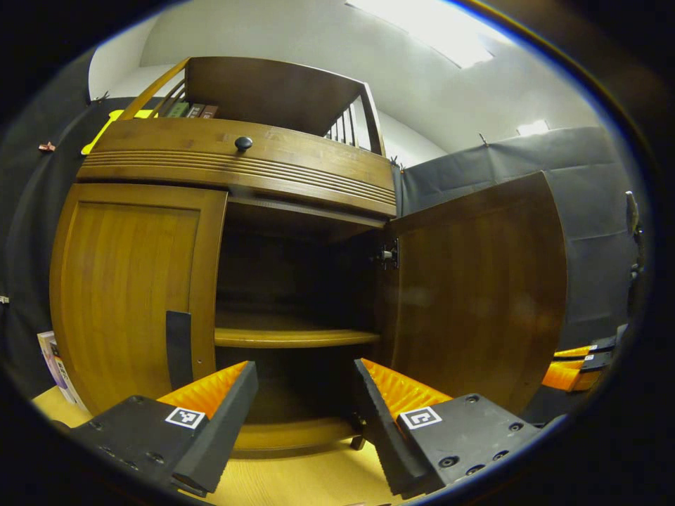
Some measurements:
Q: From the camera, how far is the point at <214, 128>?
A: Maybe 274 millimetres.
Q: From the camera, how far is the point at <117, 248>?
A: Maybe 186 millimetres.
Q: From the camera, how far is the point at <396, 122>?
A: Maybe 1611 millimetres.
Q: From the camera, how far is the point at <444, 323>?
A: Maybe 273 millimetres.
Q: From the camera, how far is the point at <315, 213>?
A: Maybe 345 millimetres.
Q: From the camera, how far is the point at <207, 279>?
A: Maybe 243 millimetres.
